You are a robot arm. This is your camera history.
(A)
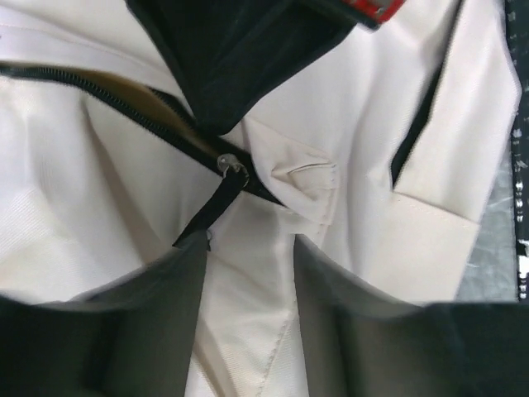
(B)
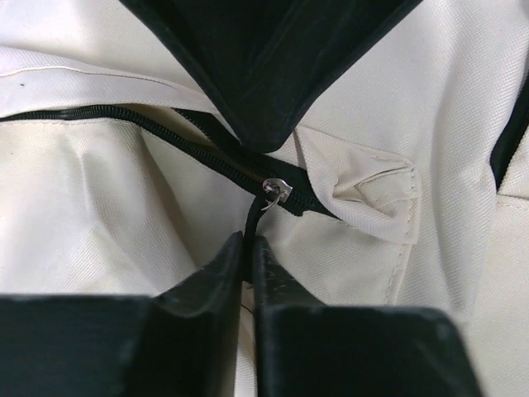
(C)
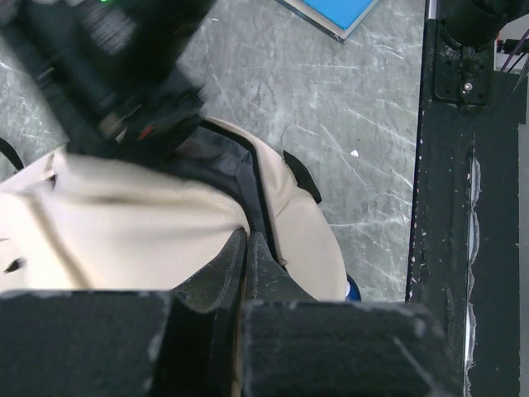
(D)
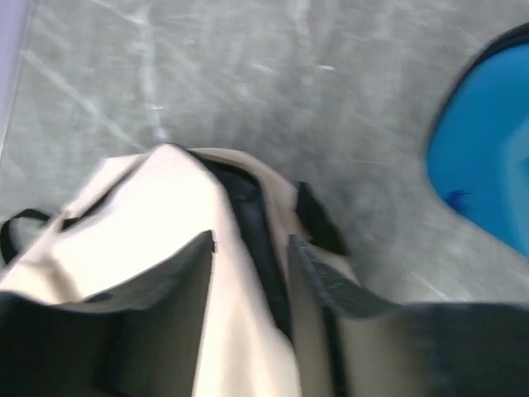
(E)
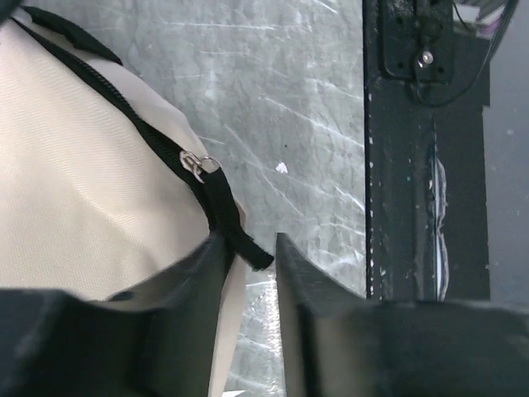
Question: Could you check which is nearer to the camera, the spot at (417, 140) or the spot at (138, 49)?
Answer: the spot at (138, 49)

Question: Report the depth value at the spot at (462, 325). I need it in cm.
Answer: 3.2 centimeters

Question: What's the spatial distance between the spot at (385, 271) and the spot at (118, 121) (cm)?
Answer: 23.2 centimeters

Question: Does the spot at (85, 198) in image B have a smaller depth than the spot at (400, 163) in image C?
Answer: yes

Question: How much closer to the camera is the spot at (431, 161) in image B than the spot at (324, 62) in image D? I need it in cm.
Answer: 15.1 centimeters

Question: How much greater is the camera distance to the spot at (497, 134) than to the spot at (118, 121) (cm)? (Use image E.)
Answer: 15.9 centimeters

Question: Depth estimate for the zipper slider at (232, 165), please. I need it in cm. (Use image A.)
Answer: 15.7 centimeters

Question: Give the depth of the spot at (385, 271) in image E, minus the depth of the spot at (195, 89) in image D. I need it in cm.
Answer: -6.4 centimeters

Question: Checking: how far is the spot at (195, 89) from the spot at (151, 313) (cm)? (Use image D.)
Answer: 30.8 centimeters

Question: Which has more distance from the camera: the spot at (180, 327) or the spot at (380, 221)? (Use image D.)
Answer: the spot at (380, 221)

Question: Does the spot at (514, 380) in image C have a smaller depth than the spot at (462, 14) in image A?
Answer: no

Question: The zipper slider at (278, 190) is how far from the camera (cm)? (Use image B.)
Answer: 13.9 centimeters

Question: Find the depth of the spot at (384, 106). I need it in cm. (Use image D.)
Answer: 26.6 centimeters

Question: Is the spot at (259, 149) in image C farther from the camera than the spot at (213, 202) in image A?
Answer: yes

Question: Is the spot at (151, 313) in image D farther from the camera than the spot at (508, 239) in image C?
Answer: no

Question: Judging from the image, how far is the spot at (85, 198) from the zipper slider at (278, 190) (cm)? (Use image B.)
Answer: 9.4 centimeters

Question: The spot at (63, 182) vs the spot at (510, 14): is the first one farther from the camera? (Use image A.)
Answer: no

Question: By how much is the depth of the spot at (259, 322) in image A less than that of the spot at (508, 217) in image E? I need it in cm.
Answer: 12.8 centimeters

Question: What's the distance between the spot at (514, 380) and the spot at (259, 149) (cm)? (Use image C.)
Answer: 35.7 centimeters

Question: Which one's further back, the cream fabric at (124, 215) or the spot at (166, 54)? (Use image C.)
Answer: the cream fabric at (124, 215)

